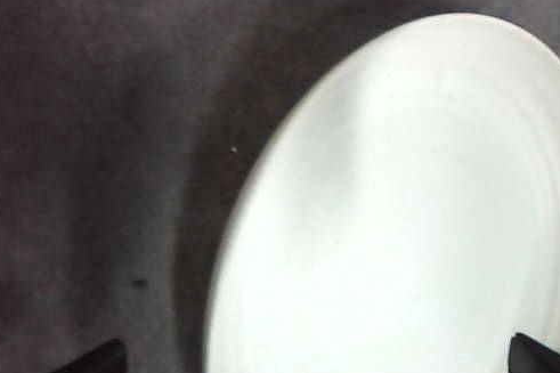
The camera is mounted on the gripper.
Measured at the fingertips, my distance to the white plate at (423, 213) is 98 millimetres.
